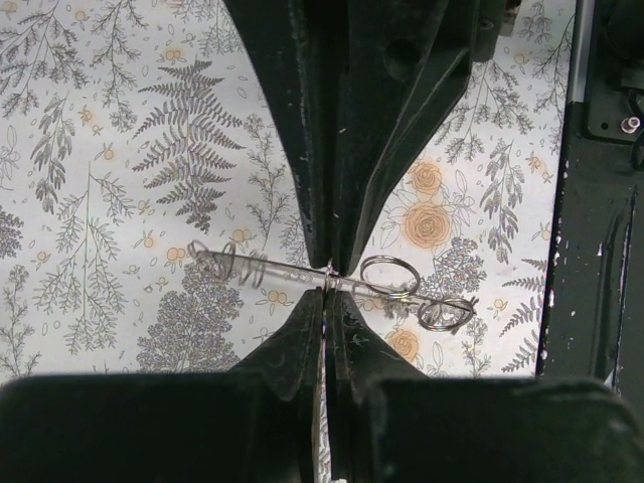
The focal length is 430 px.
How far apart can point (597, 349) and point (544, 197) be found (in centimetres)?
13.7

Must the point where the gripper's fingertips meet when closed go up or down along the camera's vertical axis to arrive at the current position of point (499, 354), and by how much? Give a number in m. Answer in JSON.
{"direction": "down", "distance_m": 0.076}

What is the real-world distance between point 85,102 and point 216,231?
0.172 metres

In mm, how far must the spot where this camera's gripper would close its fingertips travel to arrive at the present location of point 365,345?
58

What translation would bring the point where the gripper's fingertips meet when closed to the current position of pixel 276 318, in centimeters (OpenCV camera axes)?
(-4.2, 4.6, 22.5)

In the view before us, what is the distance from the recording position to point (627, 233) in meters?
0.362

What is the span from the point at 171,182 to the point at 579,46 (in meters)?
0.385

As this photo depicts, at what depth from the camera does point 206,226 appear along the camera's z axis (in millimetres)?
384

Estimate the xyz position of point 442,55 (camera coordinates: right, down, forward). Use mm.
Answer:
(34, -52, 120)

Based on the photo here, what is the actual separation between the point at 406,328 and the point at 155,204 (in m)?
0.245

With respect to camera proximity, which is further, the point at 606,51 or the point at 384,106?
the point at 606,51

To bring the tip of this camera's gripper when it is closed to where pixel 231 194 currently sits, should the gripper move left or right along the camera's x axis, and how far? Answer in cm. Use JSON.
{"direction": "left", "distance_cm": 8.2}

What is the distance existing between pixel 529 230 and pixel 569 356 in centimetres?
11.2

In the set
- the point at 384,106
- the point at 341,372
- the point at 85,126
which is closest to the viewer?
the point at 341,372

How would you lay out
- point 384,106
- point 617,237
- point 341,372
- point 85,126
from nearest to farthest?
point 341,372 < point 384,106 < point 617,237 < point 85,126

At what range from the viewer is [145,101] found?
0.397 m

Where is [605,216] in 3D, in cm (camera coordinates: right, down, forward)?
(24.6, -2.1, 36.4)

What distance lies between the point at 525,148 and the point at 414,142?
0.920 feet

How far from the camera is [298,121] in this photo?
11.0 cm

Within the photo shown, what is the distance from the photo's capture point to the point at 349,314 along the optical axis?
0.114 meters

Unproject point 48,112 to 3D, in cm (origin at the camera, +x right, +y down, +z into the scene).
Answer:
(-24.9, -11.8, 40.1)

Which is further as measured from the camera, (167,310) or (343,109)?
(167,310)

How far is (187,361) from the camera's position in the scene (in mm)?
375

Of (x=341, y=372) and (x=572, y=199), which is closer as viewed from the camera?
(x=341, y=372)

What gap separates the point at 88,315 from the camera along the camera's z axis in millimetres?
383

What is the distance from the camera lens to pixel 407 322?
368 mm

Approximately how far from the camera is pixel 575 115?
374 millimetres
